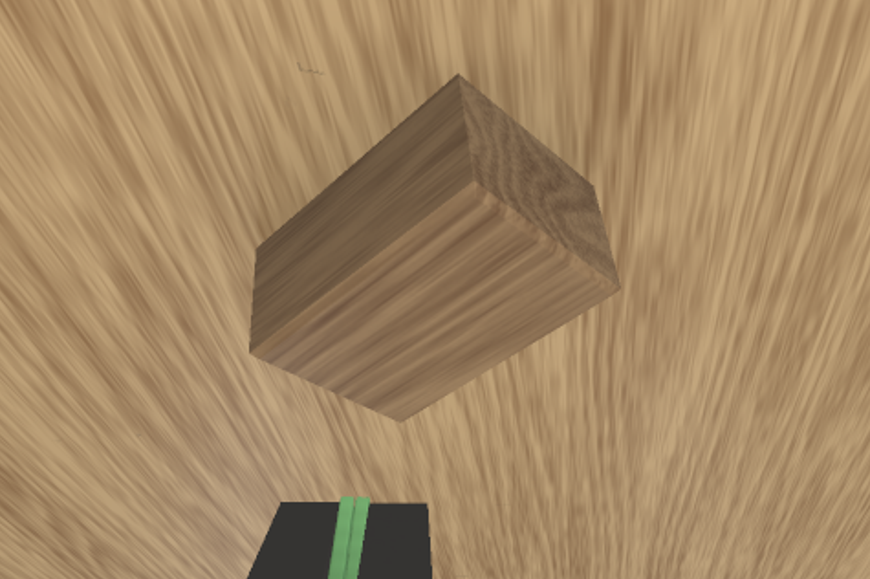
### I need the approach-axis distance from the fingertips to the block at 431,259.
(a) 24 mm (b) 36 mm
b

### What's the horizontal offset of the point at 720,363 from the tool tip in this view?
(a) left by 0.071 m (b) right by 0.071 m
b

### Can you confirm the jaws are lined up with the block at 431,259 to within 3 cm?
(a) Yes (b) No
a

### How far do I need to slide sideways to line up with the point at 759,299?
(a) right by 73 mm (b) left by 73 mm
a

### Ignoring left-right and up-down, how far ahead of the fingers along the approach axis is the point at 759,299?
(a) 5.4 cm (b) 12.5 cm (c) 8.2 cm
c

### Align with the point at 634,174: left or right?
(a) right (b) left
a

